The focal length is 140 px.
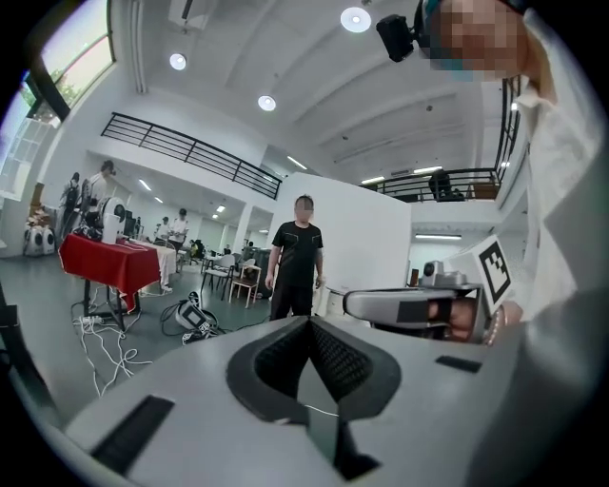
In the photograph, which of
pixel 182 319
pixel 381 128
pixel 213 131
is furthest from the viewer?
pixel 381 128

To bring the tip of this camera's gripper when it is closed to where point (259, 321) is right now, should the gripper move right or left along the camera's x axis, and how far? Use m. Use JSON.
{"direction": "left", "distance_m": 0.718}

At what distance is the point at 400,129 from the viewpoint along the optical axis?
152.62 inches

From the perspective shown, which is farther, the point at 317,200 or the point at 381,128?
the point at 381,128

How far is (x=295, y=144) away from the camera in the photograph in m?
5.19

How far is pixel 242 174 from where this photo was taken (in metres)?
4.11

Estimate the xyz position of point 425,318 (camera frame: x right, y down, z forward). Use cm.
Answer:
(9.8, 6.1, 9.2)

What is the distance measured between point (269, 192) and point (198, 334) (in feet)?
15.11

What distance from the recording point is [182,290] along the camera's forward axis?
2.07m

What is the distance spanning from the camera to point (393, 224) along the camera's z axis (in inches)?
71.93

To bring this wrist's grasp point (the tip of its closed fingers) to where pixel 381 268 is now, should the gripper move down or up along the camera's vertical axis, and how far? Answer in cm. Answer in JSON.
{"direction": "down", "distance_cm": 26.2}

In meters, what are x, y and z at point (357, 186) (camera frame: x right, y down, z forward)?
(0.883, -1.058, 2.394)

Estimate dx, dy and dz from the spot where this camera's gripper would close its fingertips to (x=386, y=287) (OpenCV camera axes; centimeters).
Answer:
(102.8, 50.1, 160.3)

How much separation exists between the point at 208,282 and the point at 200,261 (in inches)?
159.09

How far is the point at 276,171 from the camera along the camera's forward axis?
6.57 meters

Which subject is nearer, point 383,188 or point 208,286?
point 208,286

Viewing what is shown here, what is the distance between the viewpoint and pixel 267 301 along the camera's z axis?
2.84 m

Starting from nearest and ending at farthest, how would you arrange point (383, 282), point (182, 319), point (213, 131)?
1. point (182, 319)
2. point (383, 282)
3. point (213, 131)

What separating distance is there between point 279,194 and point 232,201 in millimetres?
1565

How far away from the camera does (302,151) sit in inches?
214.50

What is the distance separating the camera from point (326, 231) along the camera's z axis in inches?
106.73

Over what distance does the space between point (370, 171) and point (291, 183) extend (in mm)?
4836

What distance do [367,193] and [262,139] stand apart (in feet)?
14.90

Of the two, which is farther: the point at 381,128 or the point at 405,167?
the point at 405,167

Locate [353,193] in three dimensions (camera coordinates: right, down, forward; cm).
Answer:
(81.7, -94.0, 242.9)

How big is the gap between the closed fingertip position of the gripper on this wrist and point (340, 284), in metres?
2.28

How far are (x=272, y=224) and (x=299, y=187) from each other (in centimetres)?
144.6
